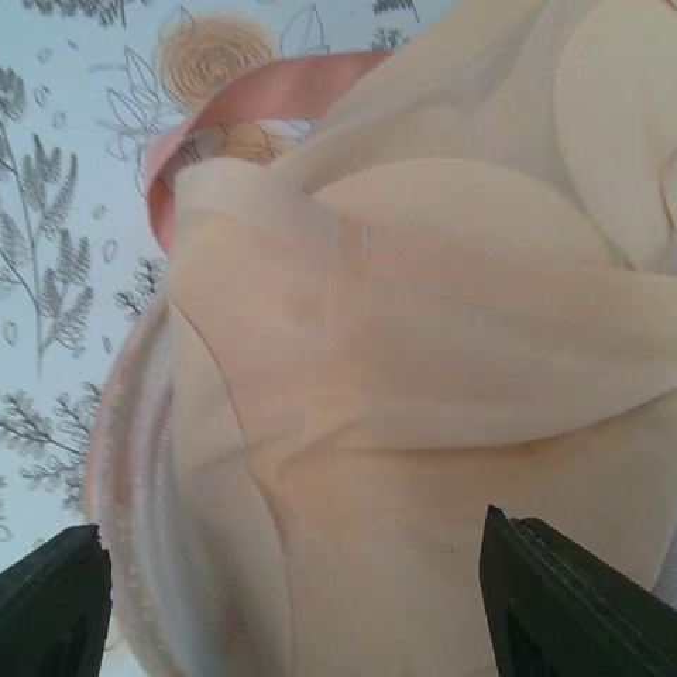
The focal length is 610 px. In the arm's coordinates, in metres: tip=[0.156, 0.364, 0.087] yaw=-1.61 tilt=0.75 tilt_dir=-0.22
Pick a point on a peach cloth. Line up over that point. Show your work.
Peach cloth: at (560, 236)
Going straight down, the gripper lands at: (270, 546)
Offset right in the image ≈ 0.084 m
Offset up in the image ≈ 0.087 m
Image right, in the arm's axes = (cos(yaw), sin(yaw)) = (cos(-1.61), sin(-1.61)) = (-0.039, -0.999)
Image up, in the arm's axes = (-sin(yaw), cos(yaw)) = (0.999, -0.039)
Move = offset right × image right + offset up × image up = 0.084 × (-0.039, -0.999) + 0.087 × (0.999, -0.039) = (0.084, -0.087) m
Target = tip + move = (0.156, 0.364) + (0.084, -0.087) = (0.240, 0.277) m
Length of the move = √(0.084² + (-0.087)²) = 0.121 m
Lined up before the move (within 0.02 m)? 0.121 ≥ 0.02, so no
